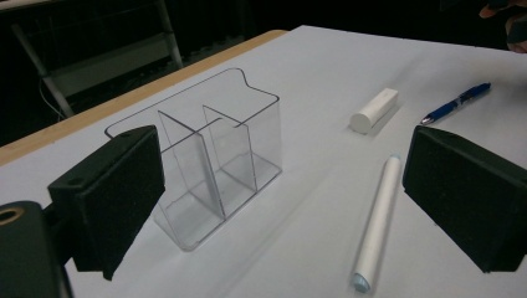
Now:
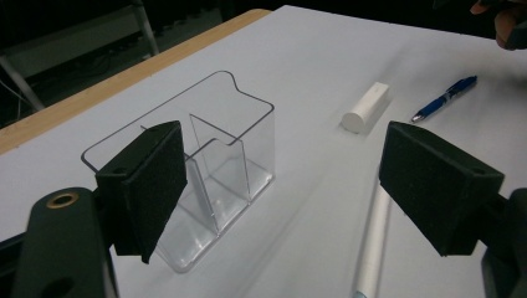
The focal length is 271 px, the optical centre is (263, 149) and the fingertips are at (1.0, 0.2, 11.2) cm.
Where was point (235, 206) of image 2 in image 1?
[242, 195]
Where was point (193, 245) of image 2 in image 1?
[200, 227]
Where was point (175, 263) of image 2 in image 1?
[183, 242]
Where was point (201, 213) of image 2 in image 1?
[210, 200]
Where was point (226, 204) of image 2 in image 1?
[234, 193]
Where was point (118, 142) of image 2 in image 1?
[136, 121]
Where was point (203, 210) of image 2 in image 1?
[212, 198]
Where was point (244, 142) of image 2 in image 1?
[249, 129]
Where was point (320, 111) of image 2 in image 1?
[329, 114]
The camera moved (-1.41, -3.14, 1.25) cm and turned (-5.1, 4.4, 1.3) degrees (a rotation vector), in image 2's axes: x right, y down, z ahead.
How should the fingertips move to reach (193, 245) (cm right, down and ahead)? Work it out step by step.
In image 1: (200, 227)
Lens distortion: small
Corrected for the turn = (200, 227) rotated by (5.1, -4.4, -1.3) degrees = (181, 204)
Parallax in y = 204 - 245 = -41 px
Pixels from centre = 204 - 149 = 55 px
Depth = (focal length * move down - pixels from centre * move ahead) / parallax = (271 * (-3.14) - 55 * 1.25) / (-41) = (-850.94 - 68.75) / (-41) = -919.69 / (-41) = 22.4 cm
Right of the camera = (x - centre x) * depth / focal length = (193 - 263) * 22.4 / 271 = -5.8 cm
Down from the camera = (y - centre y) * depth / focal length = (245 - 149) * 22.4 / 271 = 7.9 cm
Offset = (right, down, depth) - fingertips = (-5.8, 7.9, 22.4) - (1.0, 0.2, 11.2) = (-6.8, 7.7, 11.2) cm
Between the fingers? no
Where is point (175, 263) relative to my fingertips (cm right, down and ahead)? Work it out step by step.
In image 1: (183, 242)
Lens distortion: small
Corrected for the turn = (183, 242) rotated by (5.1, -4.4, -1.3) degrees = (164, 220)
Parallax in y = 220 - 263 = -43 px
Pixels from centre = 220 - 149 = 71 px
Depth = (focal length * move down - pixels from centre * move ahead) / parallax = (271 * (-3.14) - 71 * 1.25) / (-43) = (-850.94 - 88.75) / (-43) = -939.69 / (-43) = 21.9 cm
Right of the camera = (x - centre x) * depth / focal length = (175 - 263) * 21.9 / 271 = -7.1 cm
Down from the camera = (y - centre y) * depth / focal length = (263 - 149) * 21.9 / 271 = 9.2 cm
Offset = (right, down, depth) - fingertips = (-7.1, 9.2, 21.9) - (1.0, 0.2, 11.2) = (-8.1, 9.0, 10.7) cm
Between the fingers? no
